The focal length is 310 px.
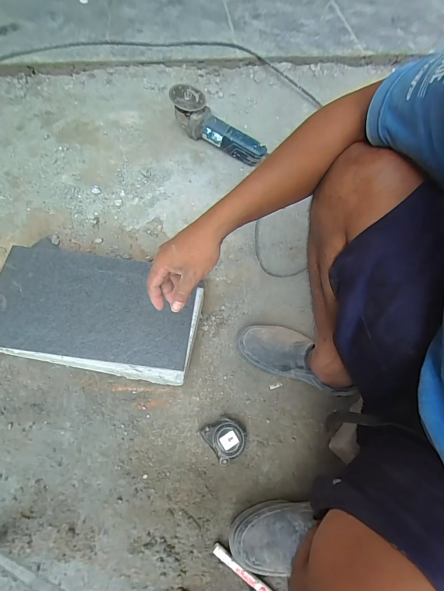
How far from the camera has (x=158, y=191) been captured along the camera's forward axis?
32.23 inches

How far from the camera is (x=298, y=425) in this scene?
25.44 inches

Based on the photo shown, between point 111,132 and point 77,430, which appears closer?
point 77,430

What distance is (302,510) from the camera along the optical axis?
0.534 m

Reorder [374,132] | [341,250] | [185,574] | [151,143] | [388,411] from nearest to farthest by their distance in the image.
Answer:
[374,132]
[341,250]
[388,411]
[185,574]
[151,143]

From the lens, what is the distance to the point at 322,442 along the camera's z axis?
0.630 m

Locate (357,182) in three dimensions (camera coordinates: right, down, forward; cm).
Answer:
(14.6, -12.2, 33.6)

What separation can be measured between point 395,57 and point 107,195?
1.024 metres

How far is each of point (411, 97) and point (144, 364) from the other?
1.757ft

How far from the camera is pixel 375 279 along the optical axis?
0.367 metres

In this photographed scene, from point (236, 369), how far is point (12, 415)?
46.1 centimetres

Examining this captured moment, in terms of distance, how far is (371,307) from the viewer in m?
0.392

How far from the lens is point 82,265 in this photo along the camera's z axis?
661 mm

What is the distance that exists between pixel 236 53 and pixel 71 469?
1270 mm

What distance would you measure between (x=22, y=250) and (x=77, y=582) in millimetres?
631

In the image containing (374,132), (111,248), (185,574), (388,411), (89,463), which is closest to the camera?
(374,132)

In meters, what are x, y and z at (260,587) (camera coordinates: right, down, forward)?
(0.066, 0.494, 0.529)

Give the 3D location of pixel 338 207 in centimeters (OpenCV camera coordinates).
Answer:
(13.4, -10.1, 36.1)

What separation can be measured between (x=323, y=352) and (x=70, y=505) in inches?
21.33

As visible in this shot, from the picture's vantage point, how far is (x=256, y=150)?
2.779 ft

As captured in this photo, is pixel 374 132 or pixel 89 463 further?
pixel 89 463

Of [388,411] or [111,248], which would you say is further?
[111,248]

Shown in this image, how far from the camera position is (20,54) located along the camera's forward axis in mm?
1008
